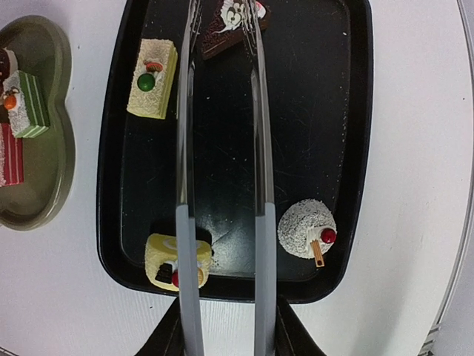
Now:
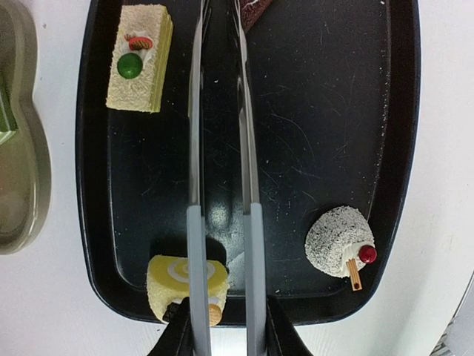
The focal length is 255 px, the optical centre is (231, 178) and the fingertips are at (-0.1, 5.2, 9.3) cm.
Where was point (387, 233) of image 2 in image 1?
[350, 222]
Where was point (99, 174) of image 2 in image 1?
[115, 167]
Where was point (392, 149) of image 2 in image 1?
[350, 152]
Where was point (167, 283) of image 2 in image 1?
[161, 249]
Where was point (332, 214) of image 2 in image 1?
[300, 204]
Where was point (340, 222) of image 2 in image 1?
[304, 209]
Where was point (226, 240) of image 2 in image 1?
[211, 224]
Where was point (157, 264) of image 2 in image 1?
[155, 238]
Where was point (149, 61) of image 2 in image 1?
[160, 80]
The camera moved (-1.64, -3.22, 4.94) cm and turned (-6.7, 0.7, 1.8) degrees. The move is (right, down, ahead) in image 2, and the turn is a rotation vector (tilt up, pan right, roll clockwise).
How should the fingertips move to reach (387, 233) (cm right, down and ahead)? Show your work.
Same point in image 1: (350, 222)
Lens distortion: too large to triangulate
Depth by eye ≈ 17.6 cm
Right of the camera ≈ 12.6 cm
Down from the camera ≈ 4.4 cm
Offset = (right, down, depth) − fingertips = (12.6, 4.4, 17.6) − (-0.1, 5.2, 9.3) = (12.7, -0.8, 8.3) cm
Would closing now pinch that exact spot? no
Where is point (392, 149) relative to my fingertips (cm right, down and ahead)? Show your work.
Same point in image 1: (350, 152)
Lens distortion: too large to triangulate
Depth by eye ≈ 17.4 cm
Right of the camera ≈ 12.7 cm
Down from the camera ≈ -2.3 cm
Offset = (right, down, depth) − fingertips = (12.7, -2.3, 17.4) − (-0.1, 5.2, 9.3) = (12.8, -7.5, 8.1) cm
Would closing now pinch that exact spot? no
